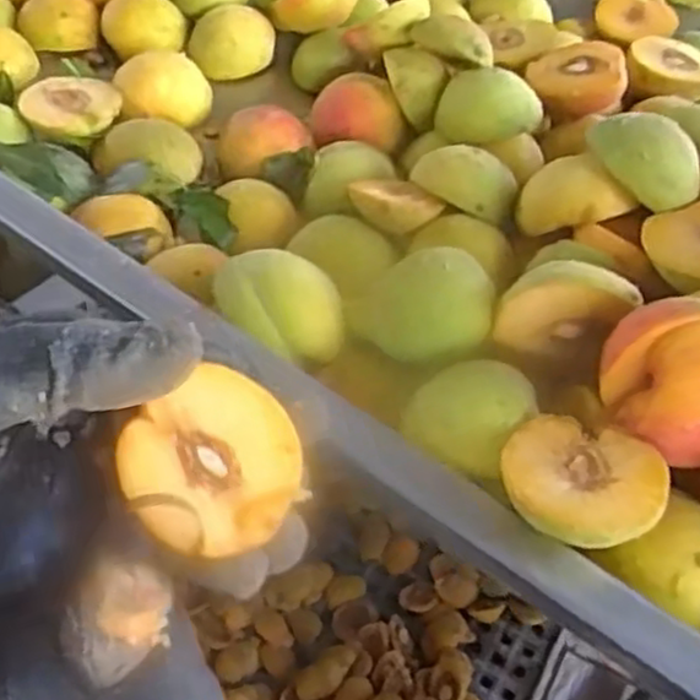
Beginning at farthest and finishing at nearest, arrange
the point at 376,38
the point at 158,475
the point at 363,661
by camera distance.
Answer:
the point at 363,661, the point at 376,38, the point at 158,475

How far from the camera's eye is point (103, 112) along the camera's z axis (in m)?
0.513

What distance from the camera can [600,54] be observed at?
539 millimetres

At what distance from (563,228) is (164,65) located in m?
0.269

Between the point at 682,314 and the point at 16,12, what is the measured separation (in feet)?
1.610

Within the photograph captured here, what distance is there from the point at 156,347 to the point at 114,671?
0.093m

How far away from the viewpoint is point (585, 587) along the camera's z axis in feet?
1.026

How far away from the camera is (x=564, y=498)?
30.9 cm

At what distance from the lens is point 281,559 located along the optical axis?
276 mm

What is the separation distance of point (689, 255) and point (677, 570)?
0.486 feet

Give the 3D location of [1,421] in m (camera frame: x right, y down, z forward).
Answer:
(-0.096, 0.020, 0.236)

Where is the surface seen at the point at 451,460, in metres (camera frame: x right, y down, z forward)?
(0.040, 0.044, 0.346)

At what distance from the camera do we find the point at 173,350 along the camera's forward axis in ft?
0.802

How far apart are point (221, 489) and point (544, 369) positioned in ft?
0.647

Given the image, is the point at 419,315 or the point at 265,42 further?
the point at 265,42

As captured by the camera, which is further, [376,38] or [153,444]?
[376,38]

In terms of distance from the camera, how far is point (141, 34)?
57.6 cm

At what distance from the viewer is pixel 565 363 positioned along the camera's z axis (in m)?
0.398

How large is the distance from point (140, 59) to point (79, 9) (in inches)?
3.45

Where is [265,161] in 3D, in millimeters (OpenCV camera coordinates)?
(-49, -110, 506)

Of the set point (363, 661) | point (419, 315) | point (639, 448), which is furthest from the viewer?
point (363, 661)

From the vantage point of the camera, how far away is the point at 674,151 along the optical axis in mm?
415

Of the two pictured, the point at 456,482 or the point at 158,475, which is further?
the point at 456,482
